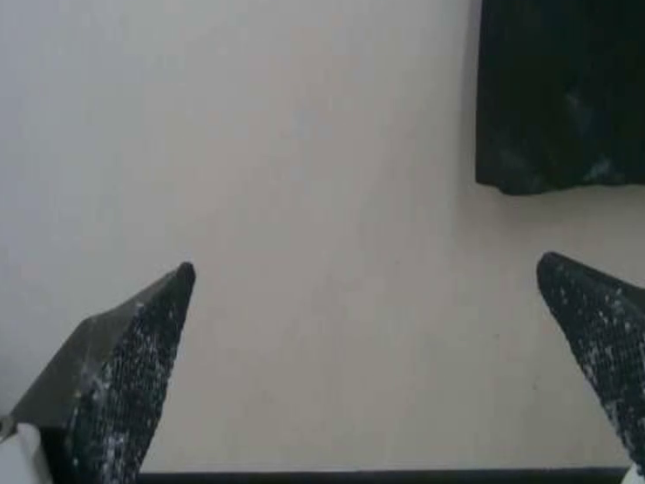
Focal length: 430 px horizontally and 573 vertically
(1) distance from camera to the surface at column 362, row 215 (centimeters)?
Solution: The surface at column 362, row 215 sits about 54.5 centimeters away.
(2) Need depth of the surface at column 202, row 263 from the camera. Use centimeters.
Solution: Maybe 58.6 centimeters.
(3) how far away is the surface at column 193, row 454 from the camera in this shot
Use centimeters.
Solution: Depth: 71.3 centimeters.
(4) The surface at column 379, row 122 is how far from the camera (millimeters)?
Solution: 503 millimeters, roughly.
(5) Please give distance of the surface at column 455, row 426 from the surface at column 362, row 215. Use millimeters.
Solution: 296 millimeters or so.
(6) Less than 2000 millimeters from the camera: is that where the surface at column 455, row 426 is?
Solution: yes
